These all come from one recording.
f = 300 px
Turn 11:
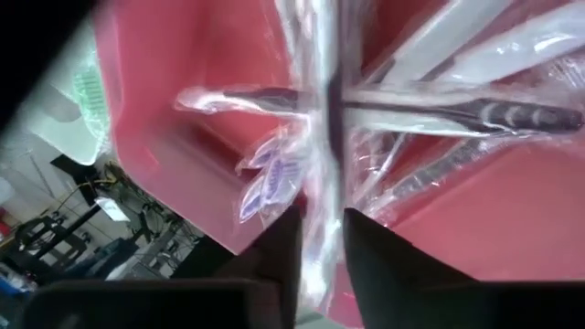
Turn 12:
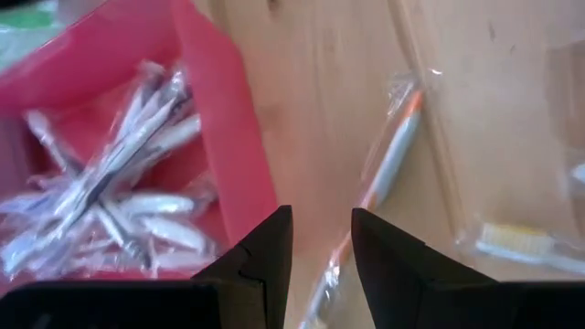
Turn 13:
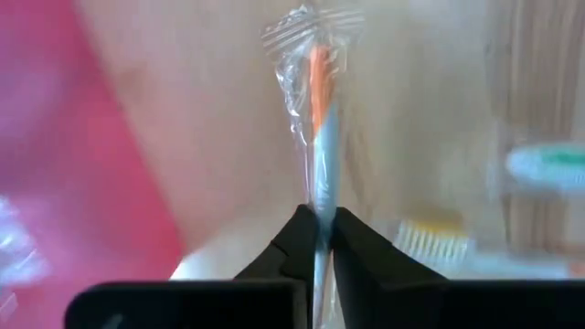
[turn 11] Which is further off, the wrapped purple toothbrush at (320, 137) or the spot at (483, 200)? the spot at (483, 200)
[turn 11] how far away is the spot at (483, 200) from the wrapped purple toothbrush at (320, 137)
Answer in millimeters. 108 mm
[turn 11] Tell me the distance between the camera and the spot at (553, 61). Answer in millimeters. 91 mm
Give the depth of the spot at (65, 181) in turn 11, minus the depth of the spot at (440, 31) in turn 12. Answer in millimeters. 2523 mm
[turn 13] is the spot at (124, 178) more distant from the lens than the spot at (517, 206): yes
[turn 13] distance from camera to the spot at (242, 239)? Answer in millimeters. 156 mm
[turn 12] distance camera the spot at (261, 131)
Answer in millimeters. 205 mm
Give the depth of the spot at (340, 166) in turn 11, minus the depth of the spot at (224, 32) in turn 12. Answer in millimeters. -86 mm
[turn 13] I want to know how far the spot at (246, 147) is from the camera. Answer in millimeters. 136 mm
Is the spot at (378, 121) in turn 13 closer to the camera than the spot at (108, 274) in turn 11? yes
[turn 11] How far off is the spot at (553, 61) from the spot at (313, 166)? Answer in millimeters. 88 mm
